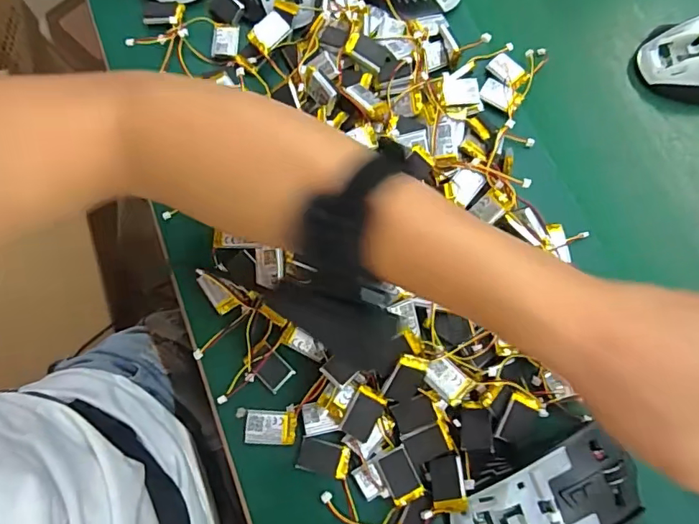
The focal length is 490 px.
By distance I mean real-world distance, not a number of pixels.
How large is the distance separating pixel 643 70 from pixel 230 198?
0.38 m

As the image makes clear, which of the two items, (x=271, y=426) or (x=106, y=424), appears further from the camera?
(x=106, y=424)

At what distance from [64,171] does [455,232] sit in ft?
0.56

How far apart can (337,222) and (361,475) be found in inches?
7.18

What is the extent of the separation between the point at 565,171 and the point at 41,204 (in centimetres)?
35.6

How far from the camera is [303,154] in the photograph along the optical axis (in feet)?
0.71

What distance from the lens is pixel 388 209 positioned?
0.20 metres

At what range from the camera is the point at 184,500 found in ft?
1.28

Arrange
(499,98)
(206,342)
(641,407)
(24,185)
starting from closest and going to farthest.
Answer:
(641,407)
(24,185)
(206,342)
(499,98)

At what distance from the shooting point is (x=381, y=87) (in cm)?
38.3

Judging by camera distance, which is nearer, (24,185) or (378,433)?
(24,185)

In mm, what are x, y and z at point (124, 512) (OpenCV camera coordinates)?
(-157, 174, 350)

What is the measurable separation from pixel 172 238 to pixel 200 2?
0.21 metres

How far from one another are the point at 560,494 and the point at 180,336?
36.1 centimetres

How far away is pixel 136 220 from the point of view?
1160mm

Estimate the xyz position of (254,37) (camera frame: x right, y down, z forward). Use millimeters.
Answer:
(-74, -175, 386)

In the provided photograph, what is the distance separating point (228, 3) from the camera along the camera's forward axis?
1.377 ft

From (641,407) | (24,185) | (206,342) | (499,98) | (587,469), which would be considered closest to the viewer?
(641,407)

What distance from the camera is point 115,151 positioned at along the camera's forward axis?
8.86 inches

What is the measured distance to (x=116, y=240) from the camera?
1163mm

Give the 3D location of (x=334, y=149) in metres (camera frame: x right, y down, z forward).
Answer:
(-0.007, -0.050, 0.220)

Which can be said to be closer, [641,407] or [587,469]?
[641,407]

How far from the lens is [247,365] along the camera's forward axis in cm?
32.8
